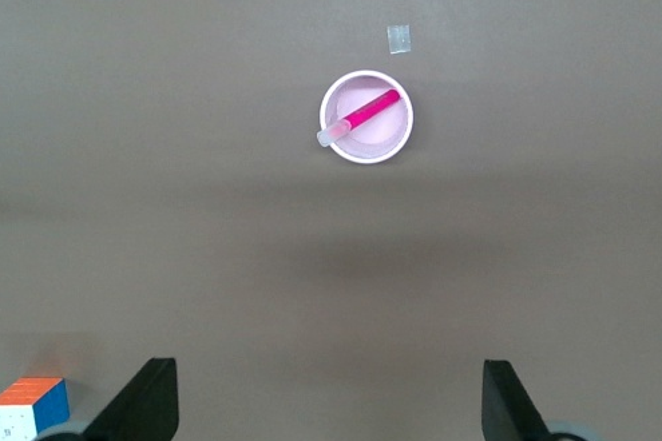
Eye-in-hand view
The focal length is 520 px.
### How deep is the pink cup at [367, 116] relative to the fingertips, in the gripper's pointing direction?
38.7 centimeters or so.

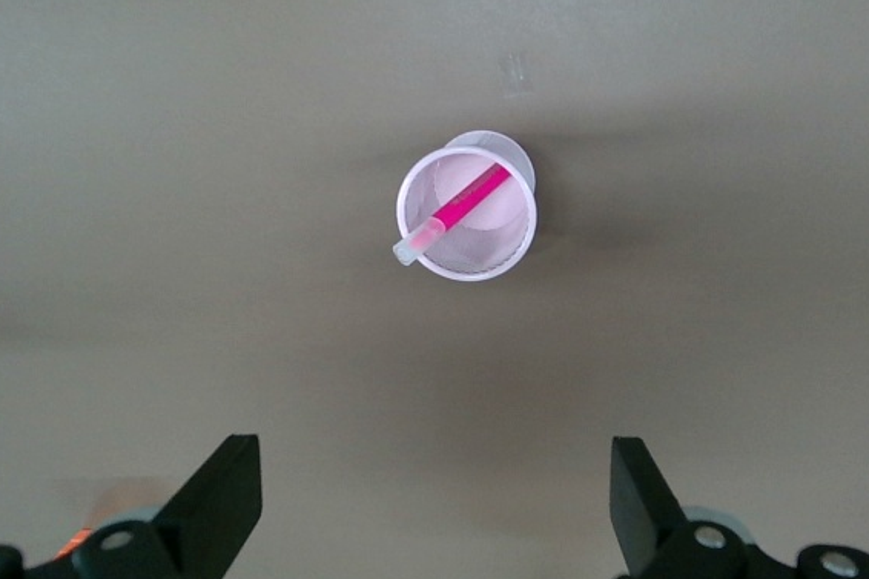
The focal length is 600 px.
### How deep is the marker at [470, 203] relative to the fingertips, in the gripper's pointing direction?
25.7 centimeters or so.

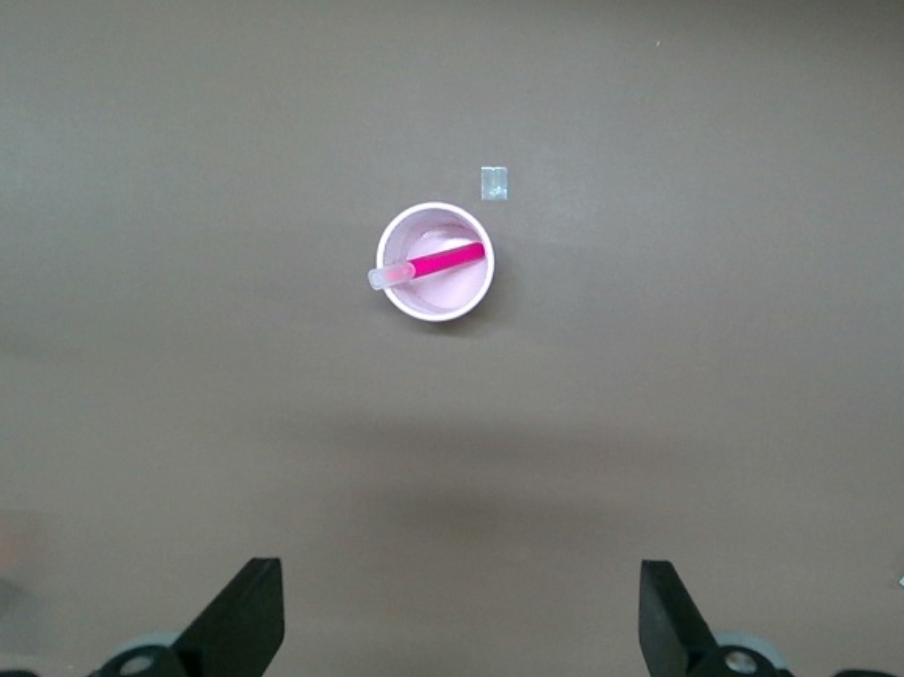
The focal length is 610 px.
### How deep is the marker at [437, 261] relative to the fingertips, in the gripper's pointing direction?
34.3 centimeters or so.

